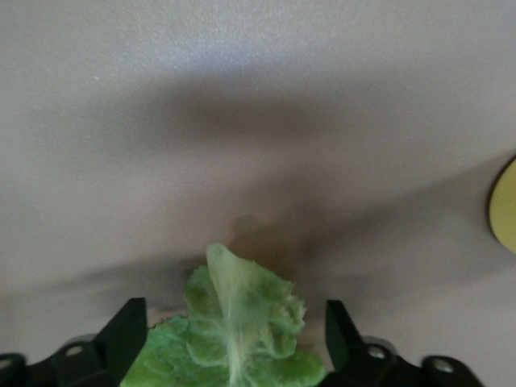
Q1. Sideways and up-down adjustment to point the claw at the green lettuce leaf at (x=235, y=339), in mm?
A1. left 1 mm / down 8 mm

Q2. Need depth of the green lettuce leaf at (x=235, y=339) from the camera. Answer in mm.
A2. 150 mm

